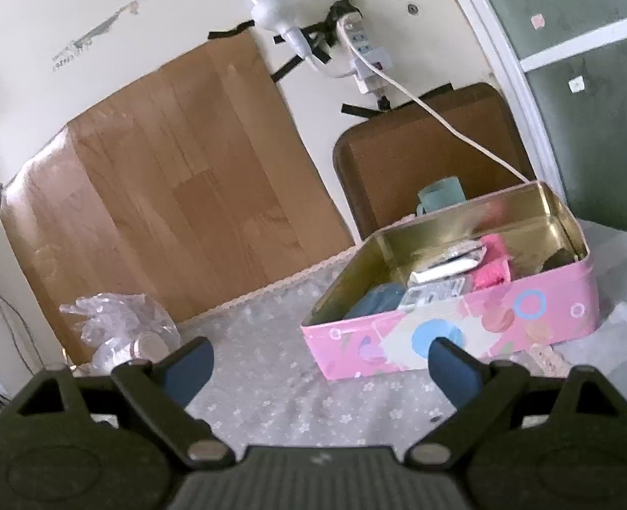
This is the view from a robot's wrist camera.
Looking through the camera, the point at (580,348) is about 0.242 m away.
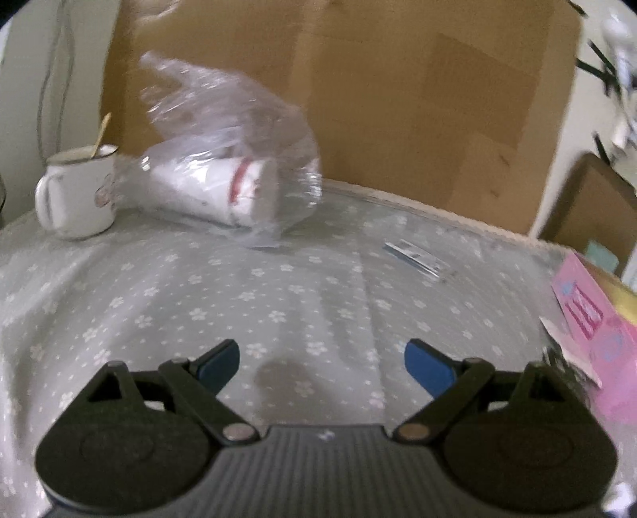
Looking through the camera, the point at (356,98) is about 0.338 m away.
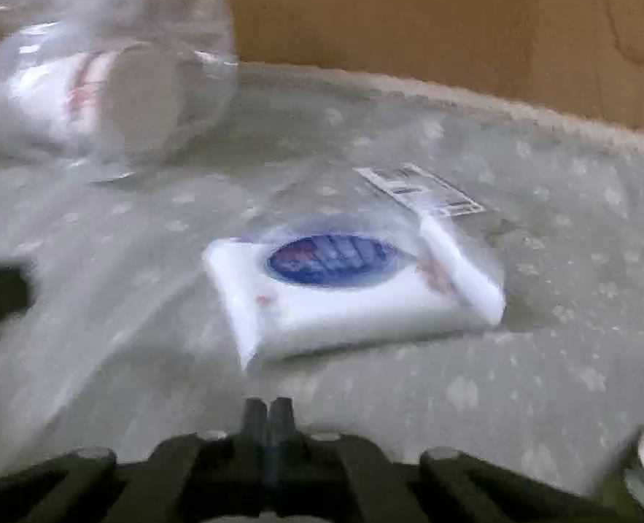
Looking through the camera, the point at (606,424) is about 0.174 m away.
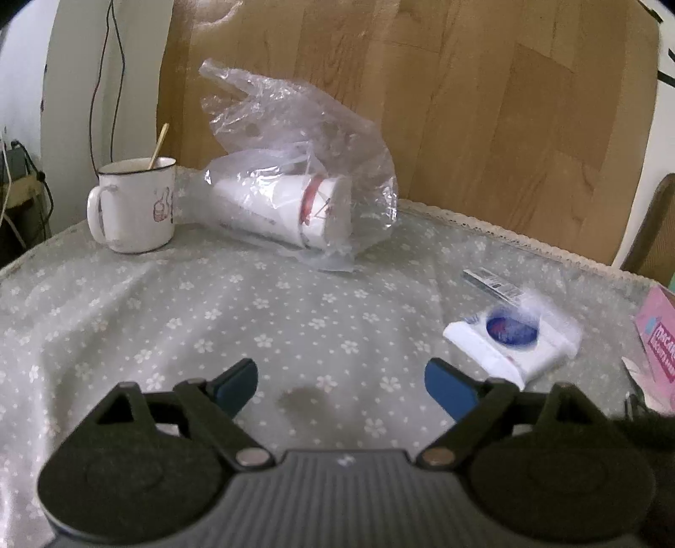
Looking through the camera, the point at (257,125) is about 0.299 m away.
